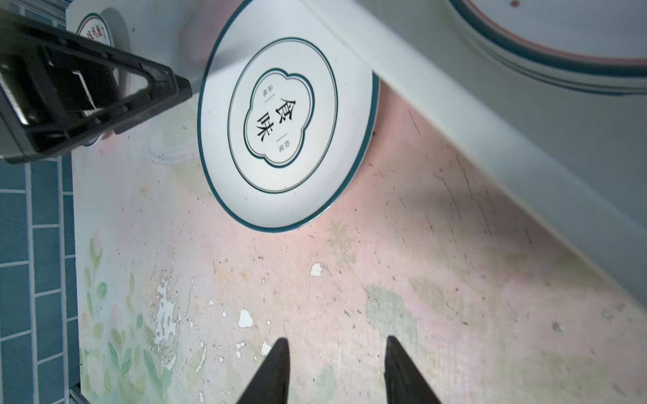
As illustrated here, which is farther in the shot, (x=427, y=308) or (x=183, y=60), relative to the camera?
(x=183, y=60)

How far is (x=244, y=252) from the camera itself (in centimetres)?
23.2

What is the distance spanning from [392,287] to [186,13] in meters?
0.35

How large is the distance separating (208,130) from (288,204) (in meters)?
0.12

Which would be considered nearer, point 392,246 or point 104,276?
point 392,246

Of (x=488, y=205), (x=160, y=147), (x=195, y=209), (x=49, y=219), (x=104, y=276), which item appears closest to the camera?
(x=488, y=205)

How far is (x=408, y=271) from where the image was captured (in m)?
0.15

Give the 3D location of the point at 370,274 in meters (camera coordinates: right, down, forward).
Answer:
(0.034, 0.049, 0.167)

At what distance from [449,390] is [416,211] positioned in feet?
0.35

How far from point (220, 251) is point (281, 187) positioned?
0.350 ft

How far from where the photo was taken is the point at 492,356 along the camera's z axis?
0.425ft

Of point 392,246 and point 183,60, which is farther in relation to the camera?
point 183,60

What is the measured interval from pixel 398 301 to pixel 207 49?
11.67 inches

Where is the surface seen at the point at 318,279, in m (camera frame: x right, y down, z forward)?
(-0.004, 0.059, 0.189)

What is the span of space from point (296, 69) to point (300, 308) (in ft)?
0.60

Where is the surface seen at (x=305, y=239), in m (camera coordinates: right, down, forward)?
(-0.015, 0.030, 0.196)

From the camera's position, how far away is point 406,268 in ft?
0.51

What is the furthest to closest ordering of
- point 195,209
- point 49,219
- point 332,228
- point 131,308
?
point 49,219 > point 131,308 > point 195,209 > point 332,228

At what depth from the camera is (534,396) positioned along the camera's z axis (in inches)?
4.71

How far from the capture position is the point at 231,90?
23.1 cm

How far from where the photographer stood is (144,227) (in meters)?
0.33

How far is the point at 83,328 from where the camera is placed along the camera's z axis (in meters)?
0.46

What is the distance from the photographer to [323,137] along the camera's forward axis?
0.18 m
